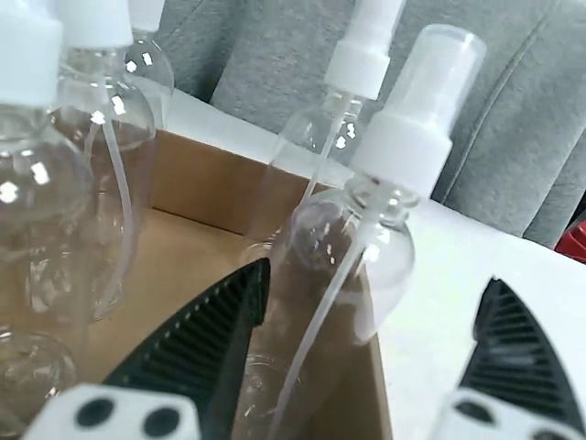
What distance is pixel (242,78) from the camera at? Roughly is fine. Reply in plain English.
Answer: Along the camera's viewing axis, pixel (242,78) is 36 centimetres out.
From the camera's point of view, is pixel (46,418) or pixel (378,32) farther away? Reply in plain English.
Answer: In this photo, of pixel (378,32) and pixel (46,418), the more distant one is pixel (378,32).
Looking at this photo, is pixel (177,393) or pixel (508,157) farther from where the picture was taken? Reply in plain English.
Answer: Between pixel (177,393) and pixel (508,157), the greater distance from the camera belongs to pixel (508,157).
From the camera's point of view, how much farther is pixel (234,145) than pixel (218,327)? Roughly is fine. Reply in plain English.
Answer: Pixel (234,145) is farther from the camera than pixel (218,327) by 25 centimetres.
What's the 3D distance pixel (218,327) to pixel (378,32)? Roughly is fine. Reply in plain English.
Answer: From pixel (218,327) to pixel (378,32) it is 12 centimetres.
